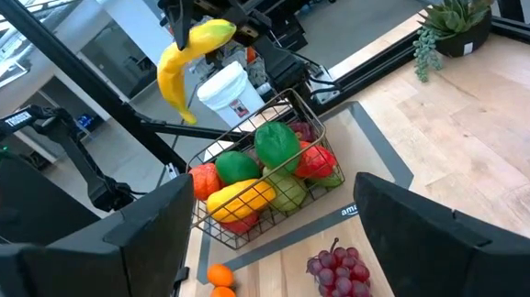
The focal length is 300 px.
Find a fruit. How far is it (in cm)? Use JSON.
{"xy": [219, 274], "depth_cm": 47.1}
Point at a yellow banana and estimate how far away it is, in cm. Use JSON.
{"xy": [209, 35], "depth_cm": 33.3}
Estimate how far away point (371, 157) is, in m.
0.505
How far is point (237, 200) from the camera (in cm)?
47.1
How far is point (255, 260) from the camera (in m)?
0.502
